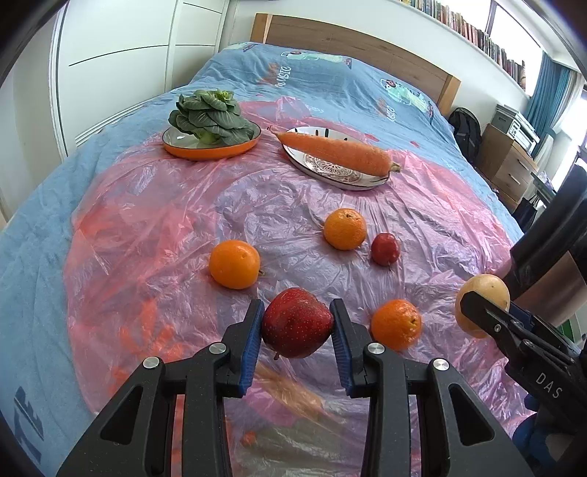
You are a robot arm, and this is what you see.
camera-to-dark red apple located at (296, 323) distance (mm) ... 97
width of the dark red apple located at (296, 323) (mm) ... 32
